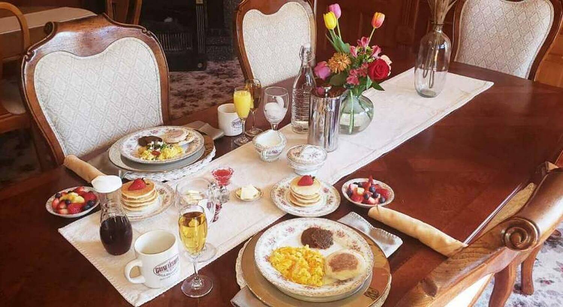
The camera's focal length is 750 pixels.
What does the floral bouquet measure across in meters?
0.22 meters
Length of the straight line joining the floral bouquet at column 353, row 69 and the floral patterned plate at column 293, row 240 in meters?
0.62 meters
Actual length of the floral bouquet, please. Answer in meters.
0.38 meters
